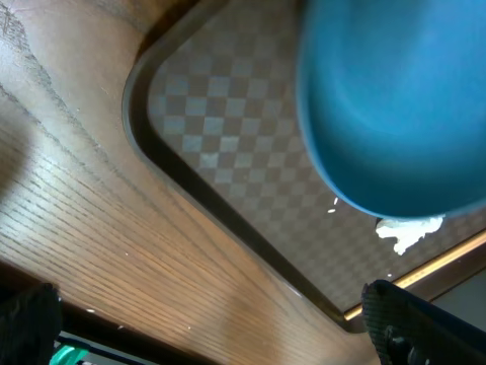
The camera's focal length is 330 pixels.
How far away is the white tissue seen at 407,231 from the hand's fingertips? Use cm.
28.7 cm.
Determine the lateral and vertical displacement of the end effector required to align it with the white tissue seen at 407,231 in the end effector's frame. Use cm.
18.9 cm to the right, 10.6 cm down.
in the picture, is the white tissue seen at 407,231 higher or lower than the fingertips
Higher.
